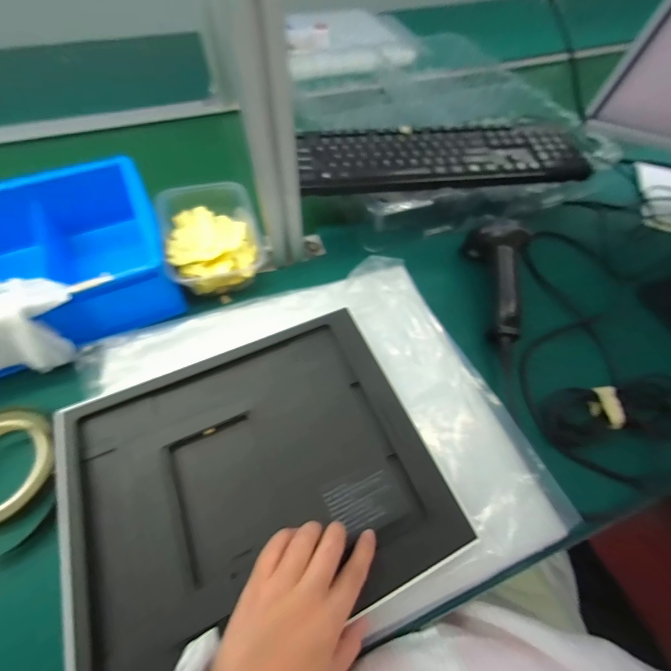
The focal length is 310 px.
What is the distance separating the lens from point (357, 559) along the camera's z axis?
0.23m

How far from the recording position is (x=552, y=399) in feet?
1.08

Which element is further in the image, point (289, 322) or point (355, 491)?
point (289, 322)

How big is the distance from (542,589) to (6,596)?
1.963 feet

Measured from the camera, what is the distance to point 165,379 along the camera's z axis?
12.59 inches

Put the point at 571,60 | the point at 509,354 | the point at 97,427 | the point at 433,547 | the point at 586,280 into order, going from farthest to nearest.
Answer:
1. the point at 571,60
2. the point at 586,280
3. the point at 509,354
4. the point at 97,427
5. the point at 433,547

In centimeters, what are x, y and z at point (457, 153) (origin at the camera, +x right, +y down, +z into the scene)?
(16.4, -24.5, 41.8)

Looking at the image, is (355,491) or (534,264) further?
(534,264)

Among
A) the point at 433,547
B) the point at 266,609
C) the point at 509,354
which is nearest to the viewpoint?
the point at 266,609

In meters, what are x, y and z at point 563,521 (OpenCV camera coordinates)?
(0.203, 0.166, 0.276)

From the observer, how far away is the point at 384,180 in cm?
40.9

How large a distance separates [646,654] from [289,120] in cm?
91.7

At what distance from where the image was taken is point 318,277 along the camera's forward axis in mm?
380

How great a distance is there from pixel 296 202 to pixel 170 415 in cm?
25.3

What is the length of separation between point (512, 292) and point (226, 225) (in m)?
0.36

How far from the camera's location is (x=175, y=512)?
255 millimetres

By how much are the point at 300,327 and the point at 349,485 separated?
17.0 cm

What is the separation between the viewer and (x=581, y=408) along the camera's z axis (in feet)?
1.09

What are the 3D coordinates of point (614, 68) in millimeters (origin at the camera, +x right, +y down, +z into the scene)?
(364, -348, 403)

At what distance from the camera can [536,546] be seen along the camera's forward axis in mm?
261

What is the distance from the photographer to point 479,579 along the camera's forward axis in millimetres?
249

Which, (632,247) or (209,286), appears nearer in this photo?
(209,286)

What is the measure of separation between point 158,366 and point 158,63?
141.1 centimetres
